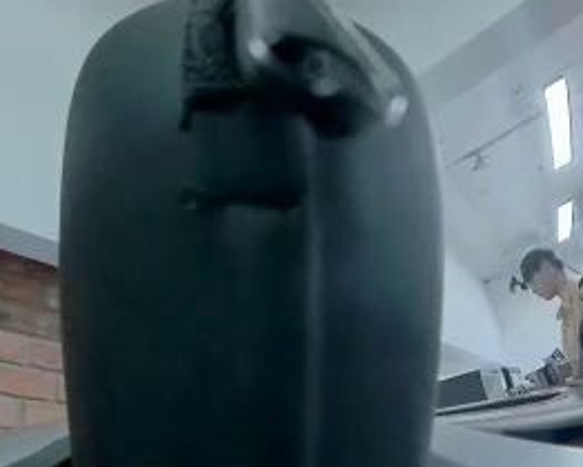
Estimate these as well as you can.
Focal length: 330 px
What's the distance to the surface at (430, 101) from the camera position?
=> 4.1 feet
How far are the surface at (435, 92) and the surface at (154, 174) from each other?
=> 4.7 feet
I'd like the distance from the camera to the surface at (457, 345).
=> 7.1 feet
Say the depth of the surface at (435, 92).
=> 4.0 feet
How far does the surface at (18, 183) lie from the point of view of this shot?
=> 1.6 feet
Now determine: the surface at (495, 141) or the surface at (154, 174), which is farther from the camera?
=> the surface at (495, 141)
